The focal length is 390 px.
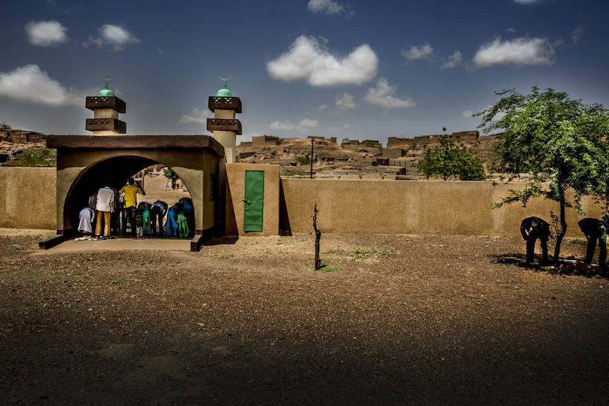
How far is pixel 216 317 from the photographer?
538cm

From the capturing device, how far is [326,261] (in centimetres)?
912

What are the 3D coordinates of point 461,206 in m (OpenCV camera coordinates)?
(5.26, 0.11, 13.15)

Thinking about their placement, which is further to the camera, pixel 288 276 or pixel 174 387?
pixel 288 276

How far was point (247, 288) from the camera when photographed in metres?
6.76

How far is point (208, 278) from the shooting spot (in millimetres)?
7392

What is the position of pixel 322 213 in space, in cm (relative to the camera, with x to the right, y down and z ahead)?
(61, 34, 1330)

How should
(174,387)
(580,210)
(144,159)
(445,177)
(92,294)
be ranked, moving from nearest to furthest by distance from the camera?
1. (174,387)
2. (92,294)
3. (580,210)
4. (144,159)
5. (445,177)

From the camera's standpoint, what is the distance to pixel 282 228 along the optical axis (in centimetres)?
1342

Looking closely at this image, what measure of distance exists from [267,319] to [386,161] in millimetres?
44397

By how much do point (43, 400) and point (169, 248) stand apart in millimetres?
6962

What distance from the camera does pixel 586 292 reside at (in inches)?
273

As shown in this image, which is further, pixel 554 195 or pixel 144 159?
pixel 144 159

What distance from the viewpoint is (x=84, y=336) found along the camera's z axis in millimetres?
4643

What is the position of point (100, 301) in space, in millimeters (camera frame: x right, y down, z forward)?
(-3050, 1475, 5889)

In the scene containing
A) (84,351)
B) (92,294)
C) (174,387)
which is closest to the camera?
(174,387)

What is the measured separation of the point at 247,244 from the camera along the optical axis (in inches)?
444

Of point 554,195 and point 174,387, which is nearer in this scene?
point 174,387

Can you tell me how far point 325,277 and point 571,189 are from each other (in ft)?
33.1

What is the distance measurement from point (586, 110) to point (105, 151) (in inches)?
455

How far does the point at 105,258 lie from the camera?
8.80 meters

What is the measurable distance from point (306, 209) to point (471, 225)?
5551mm

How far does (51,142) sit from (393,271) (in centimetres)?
945
